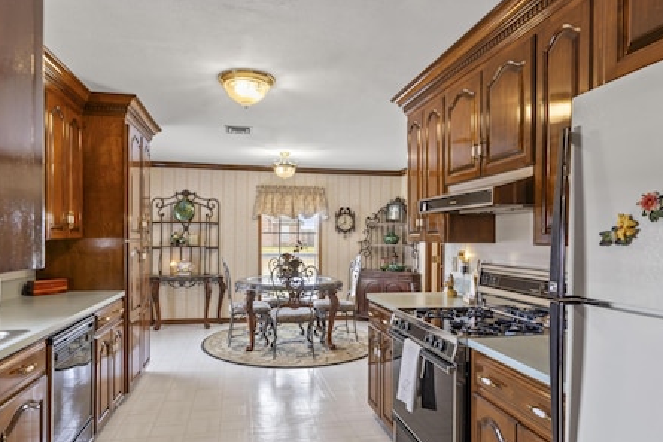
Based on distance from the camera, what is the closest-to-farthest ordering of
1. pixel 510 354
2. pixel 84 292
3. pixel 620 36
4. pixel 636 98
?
pixel 636 98 → pixel 620 36 → pixel 510 354 → pixel 84 292

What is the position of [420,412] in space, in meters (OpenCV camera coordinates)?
(0.46, 1.00, 2.21)

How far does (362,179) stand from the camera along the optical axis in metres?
7.15

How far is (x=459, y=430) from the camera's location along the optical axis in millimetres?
1881

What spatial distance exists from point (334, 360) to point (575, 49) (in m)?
3.67

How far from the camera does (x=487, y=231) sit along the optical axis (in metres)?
2.83

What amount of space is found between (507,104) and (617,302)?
4.92 feet

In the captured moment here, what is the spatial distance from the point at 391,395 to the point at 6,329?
2166 millimetres

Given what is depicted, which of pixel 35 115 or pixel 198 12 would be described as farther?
pixel 198 12

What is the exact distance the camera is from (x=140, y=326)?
3.99 m

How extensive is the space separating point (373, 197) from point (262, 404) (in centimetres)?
437

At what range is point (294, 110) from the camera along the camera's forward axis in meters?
3.74

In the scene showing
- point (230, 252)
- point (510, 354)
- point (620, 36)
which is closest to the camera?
point (620, 36)

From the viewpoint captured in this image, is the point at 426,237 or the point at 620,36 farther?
the point at 426,237

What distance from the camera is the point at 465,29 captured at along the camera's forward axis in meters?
2.35

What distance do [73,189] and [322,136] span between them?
8.10 feet

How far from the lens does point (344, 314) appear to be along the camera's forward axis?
21.8 feet

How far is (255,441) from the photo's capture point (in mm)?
2794

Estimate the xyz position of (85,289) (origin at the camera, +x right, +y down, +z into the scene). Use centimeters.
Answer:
(-197, 55, 336)

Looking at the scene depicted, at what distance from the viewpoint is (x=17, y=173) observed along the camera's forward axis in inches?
17.0

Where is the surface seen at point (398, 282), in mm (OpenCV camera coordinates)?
(977, 913, 6389)

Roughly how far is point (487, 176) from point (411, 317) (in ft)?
2.87

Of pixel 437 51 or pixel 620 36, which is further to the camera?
pixel 437 51
